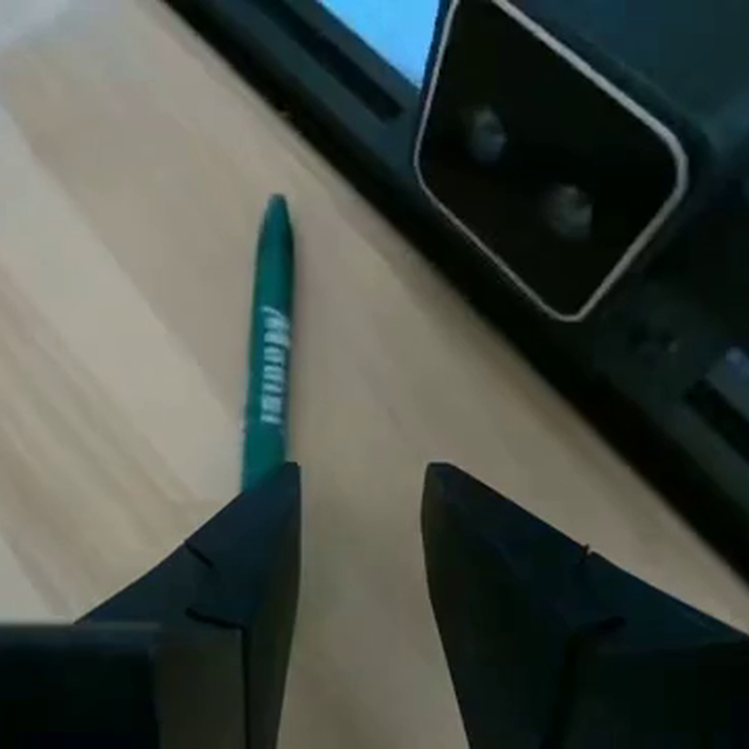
Which edge of the image, right or left, should be trimmed inward to remove the black frame rail seen at <610, 396> while keeping the green crayon seen at <265, 348>? Return JSON.
Answer:
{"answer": "right"}
Suppose the black frame rail seen at <610, 396> gets towed away from the green crayon seen at <265, 348>. Which side of the black frame rail seen at <610, 396> is at the front, left or right? Return JSON.
Answer:
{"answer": "right"}
